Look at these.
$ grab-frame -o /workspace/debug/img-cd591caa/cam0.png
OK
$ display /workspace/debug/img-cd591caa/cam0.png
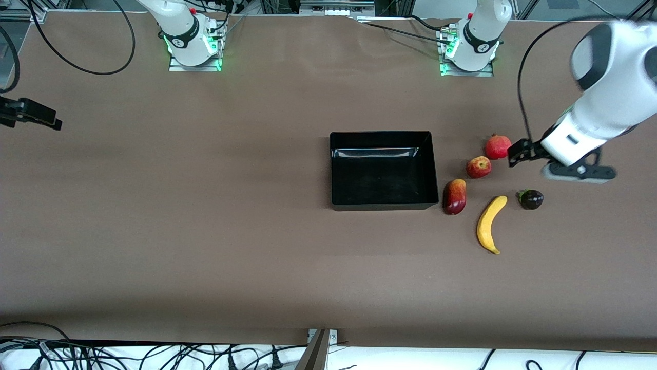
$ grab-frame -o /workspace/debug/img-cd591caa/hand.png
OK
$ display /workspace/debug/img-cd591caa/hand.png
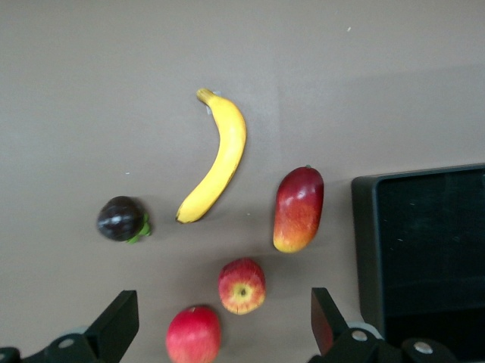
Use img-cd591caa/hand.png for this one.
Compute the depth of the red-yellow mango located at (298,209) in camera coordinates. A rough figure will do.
approximately 38 centimetres
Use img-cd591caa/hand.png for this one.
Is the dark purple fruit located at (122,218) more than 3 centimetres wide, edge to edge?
yes
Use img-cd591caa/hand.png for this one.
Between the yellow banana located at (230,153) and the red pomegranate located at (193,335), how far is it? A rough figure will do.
approximately 25 centimetres
